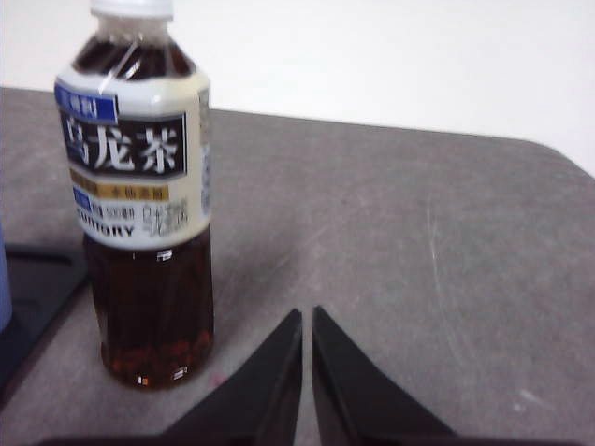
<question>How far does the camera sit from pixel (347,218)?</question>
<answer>about 16.8 inches</answer>
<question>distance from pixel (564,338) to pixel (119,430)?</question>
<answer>about 11.9 inches</answer>
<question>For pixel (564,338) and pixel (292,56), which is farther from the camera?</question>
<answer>pixel (292,56)</answer>
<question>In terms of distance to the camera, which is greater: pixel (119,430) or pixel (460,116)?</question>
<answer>pixel (460,116)</answer>
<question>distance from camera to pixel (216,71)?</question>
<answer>about 25.9 inches</answer>
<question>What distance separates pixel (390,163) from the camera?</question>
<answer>about 22.4 inches</answer>
